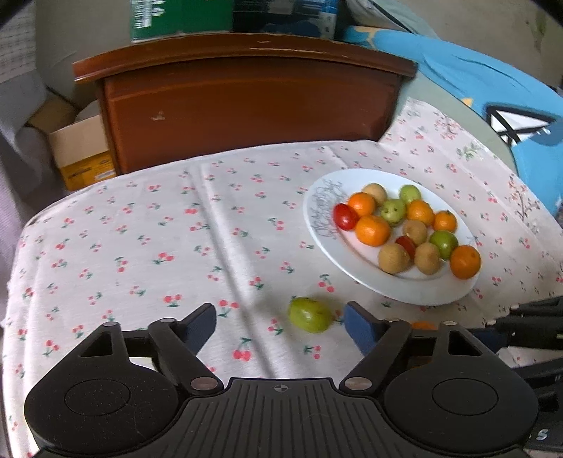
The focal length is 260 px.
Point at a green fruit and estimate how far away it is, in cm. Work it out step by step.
Position in the image: (310, 314)
Edges: (289, 304), (330, 325)
Apparent size = √((330 - 289)² + (325 - 304)²) = 46 px
Real size ≈ 3.2 cm
Depth = focal length × real size / apparent size = 260 × 3.2 / 46 = 18.1 cm
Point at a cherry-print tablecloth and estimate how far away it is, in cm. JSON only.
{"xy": [141, 247], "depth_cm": 22.0}
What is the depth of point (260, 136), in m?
0.349
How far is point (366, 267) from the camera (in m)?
0.213
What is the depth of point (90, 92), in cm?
46.2
